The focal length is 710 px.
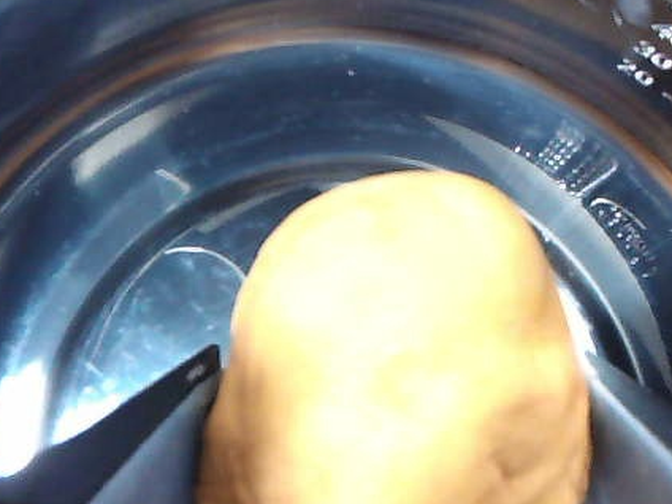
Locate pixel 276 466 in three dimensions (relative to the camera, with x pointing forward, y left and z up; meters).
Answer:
(0.092, 0.007, -0.027)

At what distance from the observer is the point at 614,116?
0.139m

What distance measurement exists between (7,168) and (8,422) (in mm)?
61

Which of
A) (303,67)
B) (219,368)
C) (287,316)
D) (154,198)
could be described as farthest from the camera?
(154,198)

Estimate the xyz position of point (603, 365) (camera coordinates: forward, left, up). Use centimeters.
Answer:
(11.9, -4.5, -1.9)

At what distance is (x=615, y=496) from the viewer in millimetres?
109

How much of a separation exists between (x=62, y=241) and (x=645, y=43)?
13.3 centimetres

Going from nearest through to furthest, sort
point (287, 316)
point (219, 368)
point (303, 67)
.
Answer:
point (287, 316)
point (219, 368)
point (303, 67)

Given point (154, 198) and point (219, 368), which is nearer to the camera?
point (219, 368)

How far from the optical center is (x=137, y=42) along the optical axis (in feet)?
0.469

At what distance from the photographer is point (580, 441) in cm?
10.4

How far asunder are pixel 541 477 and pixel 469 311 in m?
0.025

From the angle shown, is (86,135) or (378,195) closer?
(378,195)

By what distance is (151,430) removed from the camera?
0.331 feet

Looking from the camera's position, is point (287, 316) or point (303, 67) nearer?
point (287, 316)

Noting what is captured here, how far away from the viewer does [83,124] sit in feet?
0.514

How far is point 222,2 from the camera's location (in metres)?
0.139

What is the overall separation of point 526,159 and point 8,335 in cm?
12.6

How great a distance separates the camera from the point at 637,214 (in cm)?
15.1

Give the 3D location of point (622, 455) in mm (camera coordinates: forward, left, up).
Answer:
(107, -43, -31)

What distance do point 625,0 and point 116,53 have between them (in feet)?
0.314

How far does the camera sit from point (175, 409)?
0.108m

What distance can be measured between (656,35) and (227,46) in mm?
85
